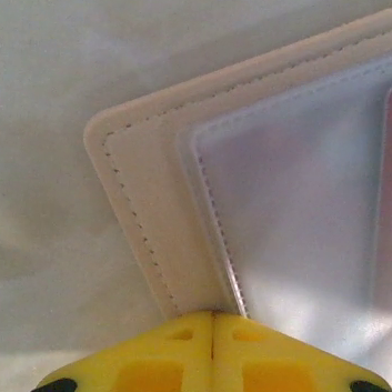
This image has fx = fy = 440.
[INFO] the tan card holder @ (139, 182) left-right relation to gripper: left
